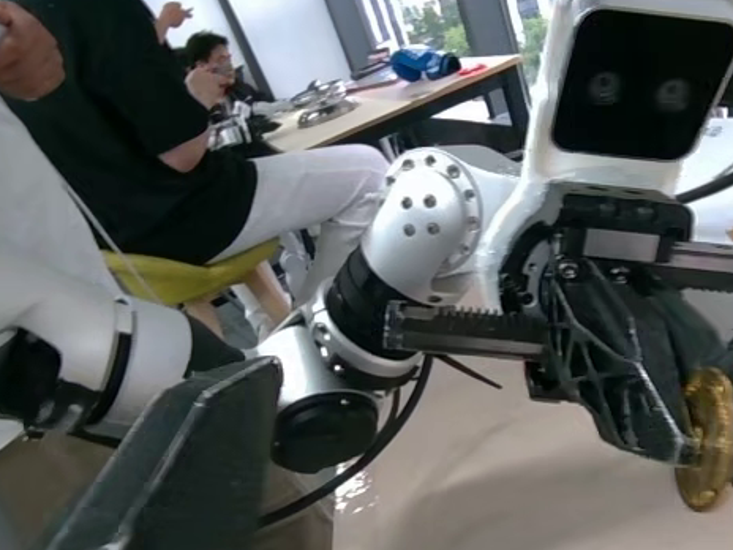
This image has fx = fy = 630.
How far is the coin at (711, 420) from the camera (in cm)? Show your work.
True size ~ 2.2 cm
Endpoints: (701, 511), (718, 369)
Apparent size = sqrt((718 - 701)**2 + (511 - 369)**2) = 143 px
Distance = focal length * true size / apparent size = 630 * 2.2 / 143 = 9.7 cm
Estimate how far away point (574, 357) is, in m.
0.140
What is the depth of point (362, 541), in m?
0.402
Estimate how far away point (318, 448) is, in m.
0.326
